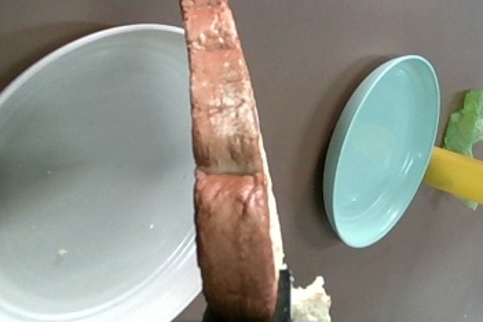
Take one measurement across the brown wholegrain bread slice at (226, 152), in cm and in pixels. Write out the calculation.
True size ~ 1.8 cm
Edge pixels: (194, 154), (263, 150)
Size in pixels = sqrt((263 - 194)**2 + (154 - 150)**2) = 69 px
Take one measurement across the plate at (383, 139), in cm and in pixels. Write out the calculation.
True size ~ 19.1 cm
Edge pixels: (351, 246), (407, 56)
Size in pixels = sqrt((407 - 351)**2 + (246 - 56)**2) = 198 px
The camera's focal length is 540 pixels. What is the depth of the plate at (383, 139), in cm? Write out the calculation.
Distance = focal length * true size / size in pixels = 540 * 19.1 / 198 = 52.1 cm
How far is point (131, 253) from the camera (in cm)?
32.7
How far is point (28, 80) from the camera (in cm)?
23.0
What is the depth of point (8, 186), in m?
0.257
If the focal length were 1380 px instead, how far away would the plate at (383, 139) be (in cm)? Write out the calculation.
Distance = focal length * true size / size in pixels = 1380 * 19.1 / 198 = 133.1 cm
